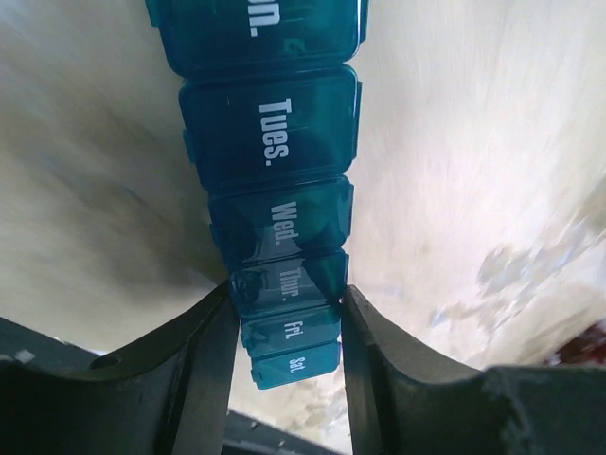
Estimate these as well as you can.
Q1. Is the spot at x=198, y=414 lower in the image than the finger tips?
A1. yes

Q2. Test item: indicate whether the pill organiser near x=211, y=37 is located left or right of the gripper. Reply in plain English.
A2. left

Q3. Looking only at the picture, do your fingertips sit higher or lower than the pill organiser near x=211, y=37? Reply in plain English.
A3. In the picture, the fingertips appear lower than the pill organiser near x=211, y=37.

